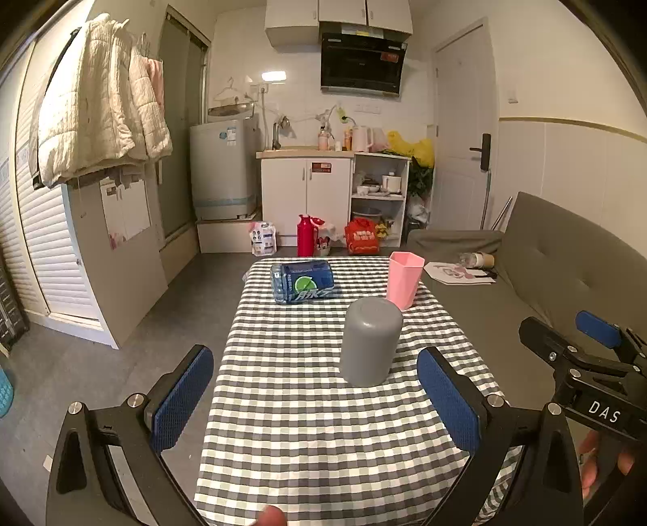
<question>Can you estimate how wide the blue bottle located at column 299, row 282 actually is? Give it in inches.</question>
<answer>2.9 in</answer>
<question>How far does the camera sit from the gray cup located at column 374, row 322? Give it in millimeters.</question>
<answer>261 mm</answer>
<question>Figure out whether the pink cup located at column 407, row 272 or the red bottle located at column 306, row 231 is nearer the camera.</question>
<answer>The pink cup</answer>
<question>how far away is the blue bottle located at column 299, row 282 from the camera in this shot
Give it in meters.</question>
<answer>0.437 m</answer>
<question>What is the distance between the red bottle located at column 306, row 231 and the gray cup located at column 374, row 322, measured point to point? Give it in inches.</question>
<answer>55.8 in</answer>
